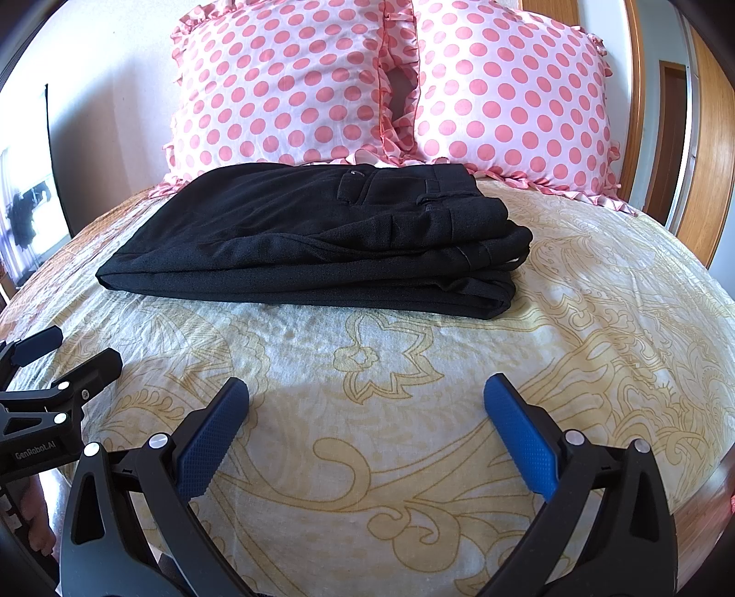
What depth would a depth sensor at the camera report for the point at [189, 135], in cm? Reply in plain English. The point at [189, 135] sits 37.7 centimeters from the camera.
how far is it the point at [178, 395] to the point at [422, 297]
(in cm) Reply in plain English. As the crow flies, the point at [178, 395] to the point at [422, 297] is 13.1 centimeters.
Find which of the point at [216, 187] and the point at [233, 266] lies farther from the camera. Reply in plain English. Of the pair the point at [216, 187] and the point at [233, 266], the one farther out is the point at [216, 187].
